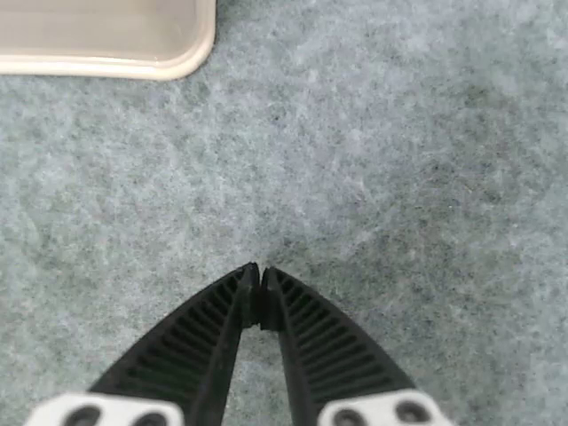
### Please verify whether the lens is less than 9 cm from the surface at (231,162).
no

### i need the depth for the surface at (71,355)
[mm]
139 mm

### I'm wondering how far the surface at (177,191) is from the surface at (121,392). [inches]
3.1 in

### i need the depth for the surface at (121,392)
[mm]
78 mm

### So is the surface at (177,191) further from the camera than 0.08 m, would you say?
yes

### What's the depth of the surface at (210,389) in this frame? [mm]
84 mm

